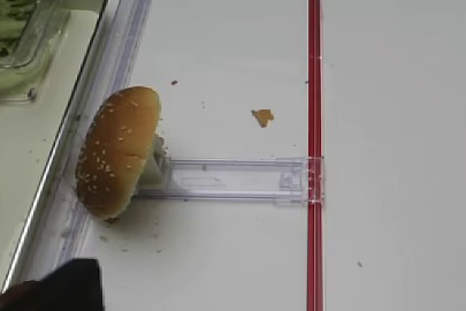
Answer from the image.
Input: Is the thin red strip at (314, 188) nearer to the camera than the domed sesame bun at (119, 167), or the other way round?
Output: domed sesame bun
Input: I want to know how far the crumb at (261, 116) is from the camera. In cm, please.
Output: 45.0
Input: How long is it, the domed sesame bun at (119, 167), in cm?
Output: 8.4
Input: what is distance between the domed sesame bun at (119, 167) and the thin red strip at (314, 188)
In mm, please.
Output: 141
